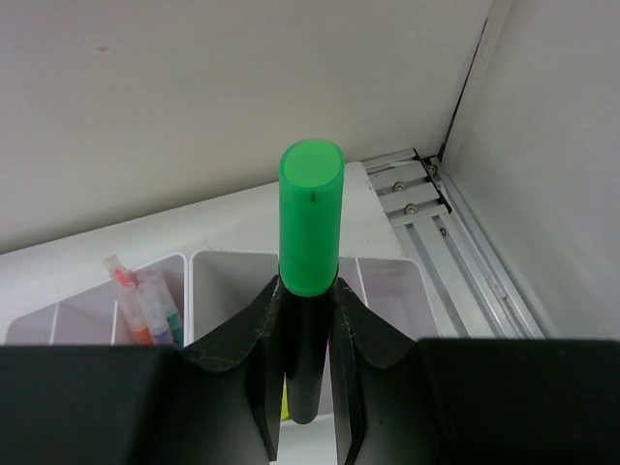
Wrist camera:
Ranking the green-capped marker located at (310, 218) and the white desk organiser located at (228, 266) by depth, the farther comes out as the white desk organiser.
Between the green-capped marker located at (310, 218) and the white desk organiser located at (228, 266), the distance is 15.7cm.
The estimated distance from the spot at pixel (279, 106) to the spot at pixel (460, 35) is 16.2cm.
The spot at pixel (596, 197) and the spot at pixel (197, 446) sit about 31.8cm from each other.
The real-world distance between the spot at pixel (162, 191) and the spot at pixel (331, 320) is approximately 30.1cm.
From where the picture was taken, the spot at pixel (331, 320) is about 10.6cm away.
